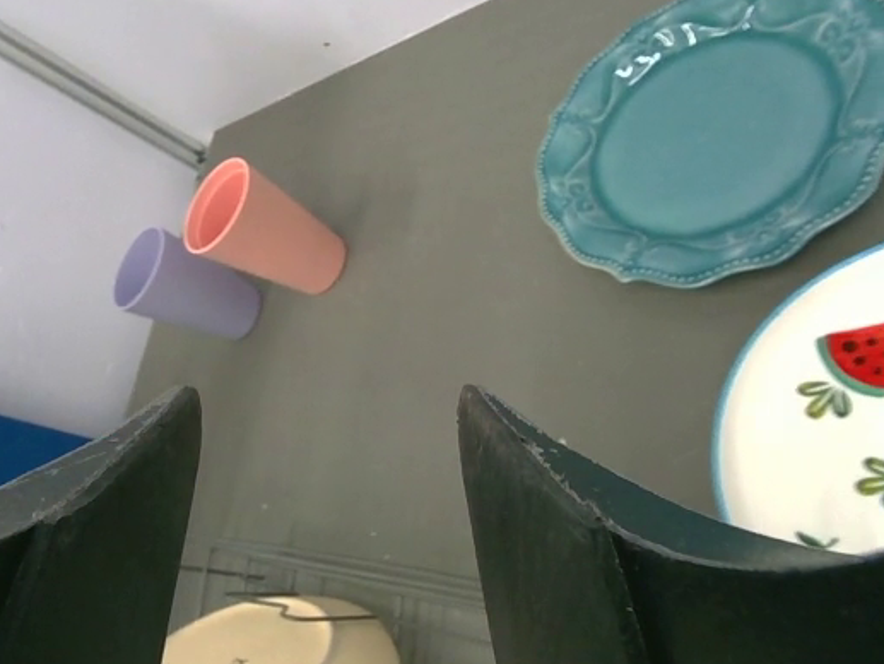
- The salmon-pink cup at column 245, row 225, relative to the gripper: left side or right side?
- Left
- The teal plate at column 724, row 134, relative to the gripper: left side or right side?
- Right
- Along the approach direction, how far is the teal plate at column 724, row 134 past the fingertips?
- About 25.0cm
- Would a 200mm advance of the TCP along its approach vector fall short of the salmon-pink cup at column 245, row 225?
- Yes
